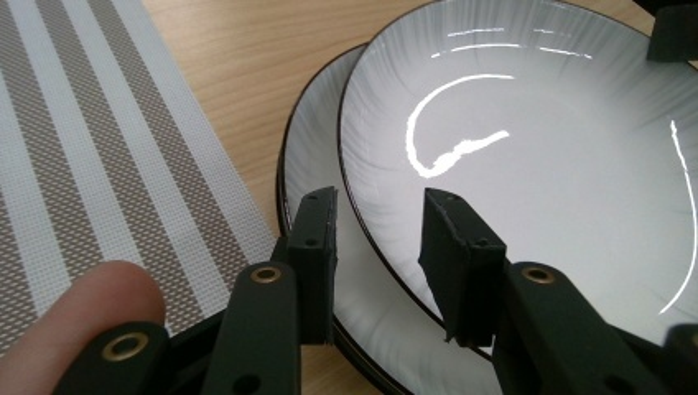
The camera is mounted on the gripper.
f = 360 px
Prompt: Please report the distance between the lens and the grey-and-white striped placemat at (99, 148).
Response: 15.4 centimetres

Prompt: How far is point (504, 288) from where the picture was taken?
Response: 7.1 centimetres

Prompt: Work out how far point (298, 160) is from the grey-and-white striped placemat at (99, 148).
Response: 9.4 centimetres

Prompt: what's the real distance point (170, 142) to point (502, 201)
Response: 16.4 centimetres

Prompt: What's the depth of point (502, 201) in this frame?
Response: 18.2 centimetres

Prompt: Point (504, 288) from point (387, 58), distance?
Response: 13.0 centimetres

Prompt: How far off is point (512, 379) from whoever took this picture?
Response: 6.4 centimetres

Prompt: Range to point (170, 142)?
Response: 16.3 centimetres

